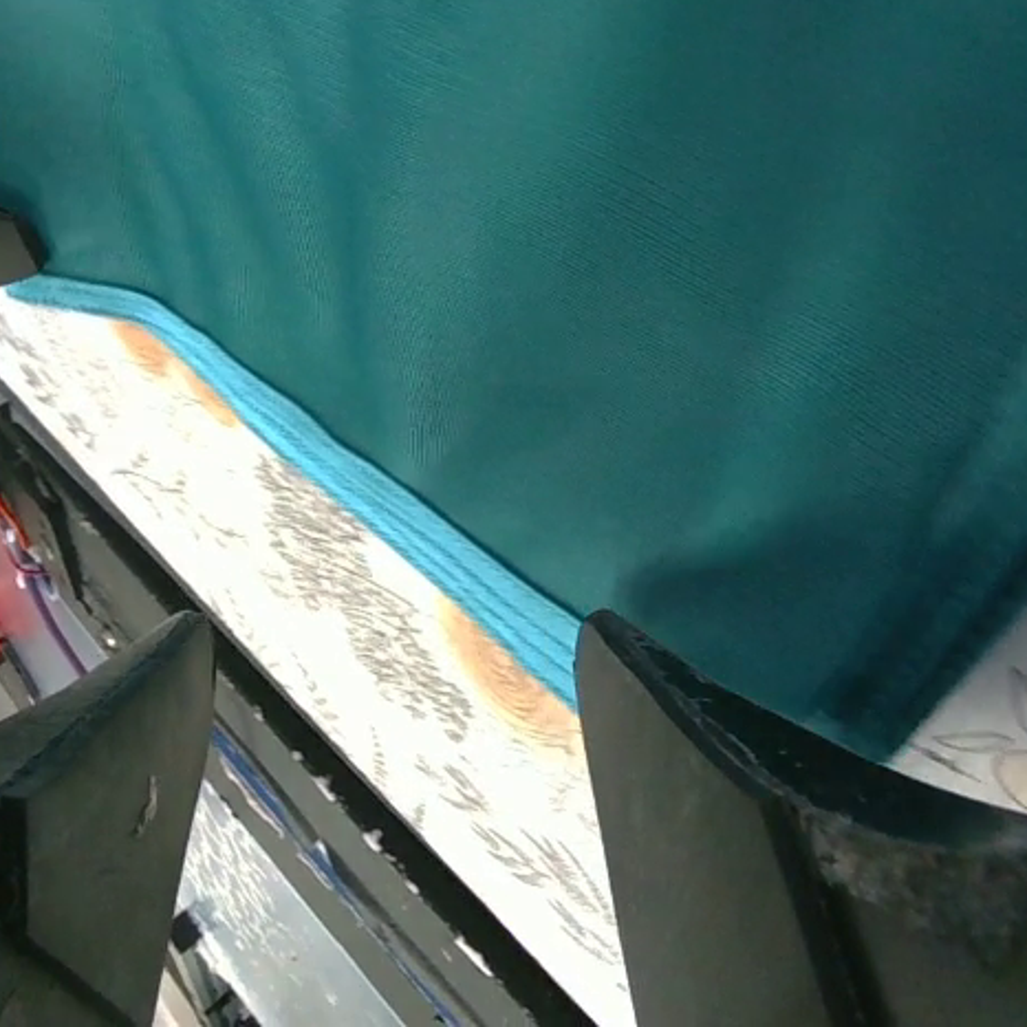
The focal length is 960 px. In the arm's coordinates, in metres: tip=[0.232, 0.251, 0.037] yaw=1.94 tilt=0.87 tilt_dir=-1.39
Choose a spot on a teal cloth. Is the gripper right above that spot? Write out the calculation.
Teal cloth: pixel (757, 267)
Spot straight below the gripper: (531, 536)
Gap right in the image: about 0.029 m
Gap up in the image: about 0.063 m
Image right, in the arm's axes = (cos(yaw), sin(yaw)) = (cos(1.94), sin(1.94)) = (-0.361, 0.933)
Image up, in the arm's axes = (-sin(yaw), cos(yaw)) = (-0.933, -0.361)
Move = gap right * image right + gap up * image up = 0.029 * (-0.361, 0.933) + 0.063 * (-0.933, -0.361) = (-0.069, 0.004) m
Target = tip + move = (0.232, 0.251) + (-0.069, 0.004) = (0.163, 0.255) m
Distance to move = sqrt((-0.069)^2 + 0.004^2) = 0.069 m
Lined up (within 0.02 m)? 0.069 >= 0.02, so no
